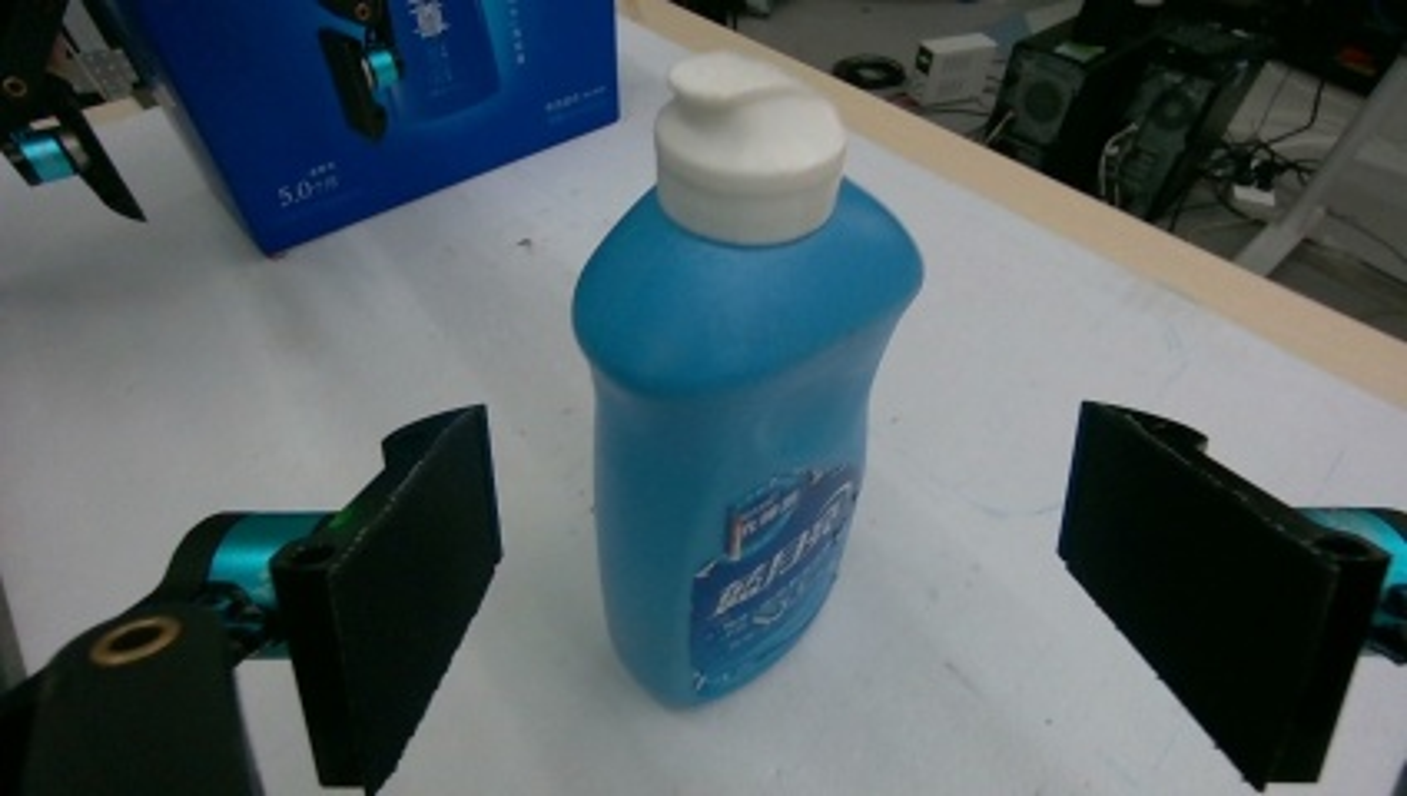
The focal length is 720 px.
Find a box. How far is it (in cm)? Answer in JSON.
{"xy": [350, 104], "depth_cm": 28.9}
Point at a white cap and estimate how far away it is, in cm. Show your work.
Position in the image: (748, 131)
Endpoints: (659, 129), (842, 175)
Size in pixels = √((842 - 659)² + (175 - 129)²) = 189 px
Physical size ≈ 3.1 cm
Distance = focal length × physical size / size in pixels = 720 × 3.1 / 189 = 11.8 cm
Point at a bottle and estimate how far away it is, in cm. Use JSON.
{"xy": [748, 283], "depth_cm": 12.1}
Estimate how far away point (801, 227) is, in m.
0.12
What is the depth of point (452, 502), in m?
0.09
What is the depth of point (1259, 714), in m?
0.07
